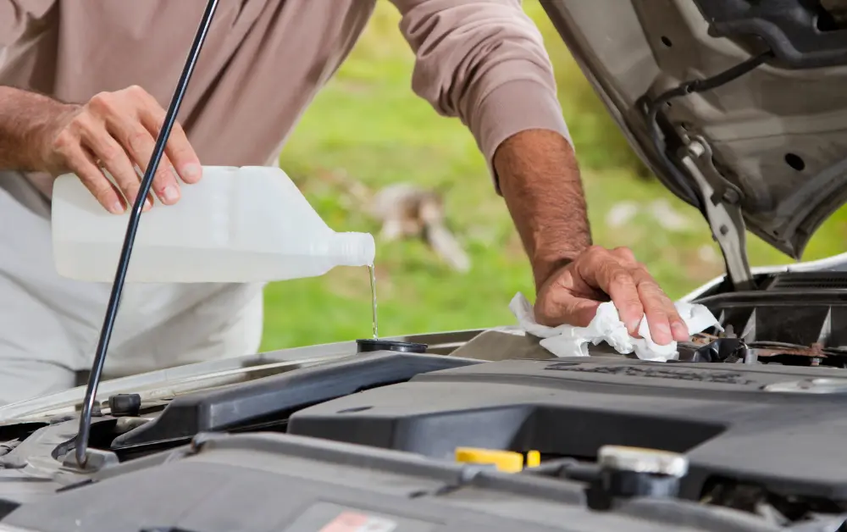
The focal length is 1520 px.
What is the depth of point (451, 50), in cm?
187.3
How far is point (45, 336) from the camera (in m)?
1.86
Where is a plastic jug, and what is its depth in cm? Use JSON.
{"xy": [204, 232], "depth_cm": 144.1}
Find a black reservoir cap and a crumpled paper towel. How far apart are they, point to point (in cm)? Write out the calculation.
Black reservoir cap: pixel (389, 346), depth: about 130.1 cm
Crumpled paper towel: pixel (609, 331), depth: about 140.7 cm
Difference across the image: about 20.1 cm
Depth difference = 140.7 - 130.1 = 10.6 cm
Distance = sqrt(difference across the image^2 + depth difference^2) = sqrt(20.1^2 + 10.6^2) = 22.7 cm
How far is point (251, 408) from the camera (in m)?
1.15
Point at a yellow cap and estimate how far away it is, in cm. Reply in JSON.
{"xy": [491, 458], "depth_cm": 101.2}
